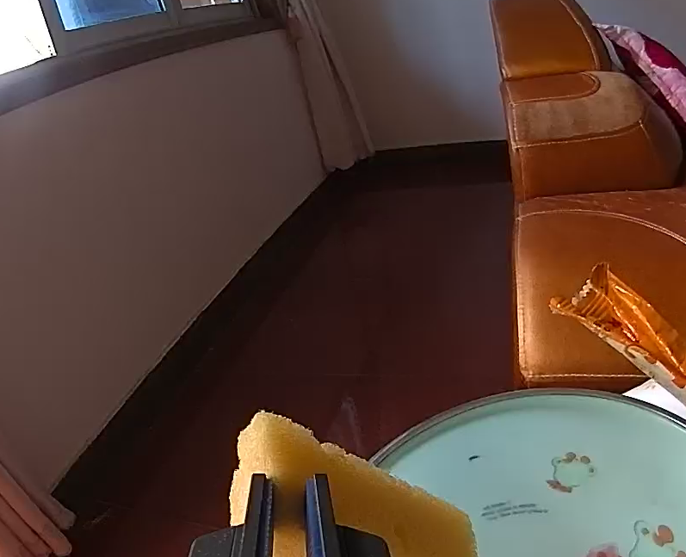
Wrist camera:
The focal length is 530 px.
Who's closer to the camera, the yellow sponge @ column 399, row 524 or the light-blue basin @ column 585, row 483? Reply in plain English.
Comparing the yellow sponge @ column 399, row 524 and the light-blue basin @ column 585, row 483, the smaller distance from the camera belongs to the yellow sponge.

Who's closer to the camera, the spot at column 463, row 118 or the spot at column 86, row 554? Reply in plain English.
Comparing the spot at column 463, row 118 and the spot at column 86, row 554, the smaller distance from the camera belongs to the spot at column 86, row 554.

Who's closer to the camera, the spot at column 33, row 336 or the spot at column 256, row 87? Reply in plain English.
Comparing the spot at column 33, row 336 and the spot at column 256, row 87, the smaller distance from the camera belongs to the spot at column 33, row 336.

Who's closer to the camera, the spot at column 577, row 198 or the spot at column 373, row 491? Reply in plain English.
Comparing the spot at column 577, row 198 and the spot at column 373, row 491, the smaller distance from the camera belongs to the spot at column 373, row 491.

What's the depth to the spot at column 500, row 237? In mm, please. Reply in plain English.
In this image, the depth of the spot at column 500, row 237 is roughly 1867 millimeters.

